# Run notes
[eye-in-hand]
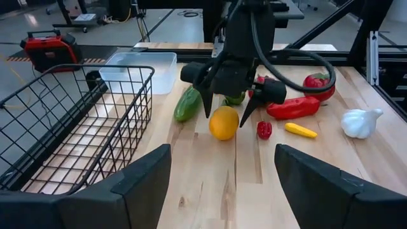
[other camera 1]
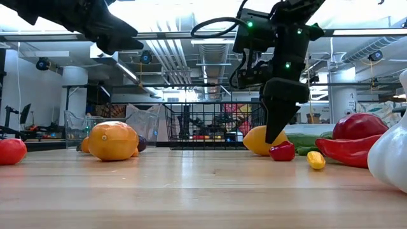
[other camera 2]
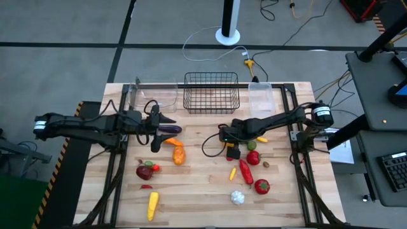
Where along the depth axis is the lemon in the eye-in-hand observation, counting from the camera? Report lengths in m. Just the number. 0.390
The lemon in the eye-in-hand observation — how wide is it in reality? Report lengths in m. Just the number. 0.058
